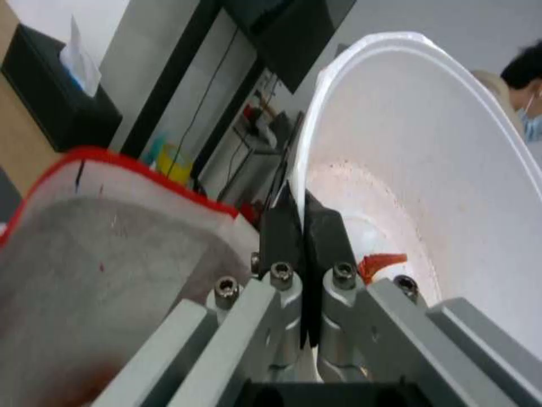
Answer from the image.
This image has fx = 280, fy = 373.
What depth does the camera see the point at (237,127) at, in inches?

Seen from the camera, the point at (237,127) lies at a depth of 67.3 inches.

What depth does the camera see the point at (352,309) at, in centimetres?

The point at (352,309) sits 8.3 centimetres from the camera.

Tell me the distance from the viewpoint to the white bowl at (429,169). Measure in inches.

Relative to the camera, the white bowl at (429,169) sits at a depth of 8.3 inches.

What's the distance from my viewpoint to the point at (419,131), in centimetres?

Seen from the camera, the point at (419,131) lies at a depth of 20.1 centimetres.

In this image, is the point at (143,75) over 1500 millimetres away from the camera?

no

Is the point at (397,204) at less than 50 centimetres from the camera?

yes

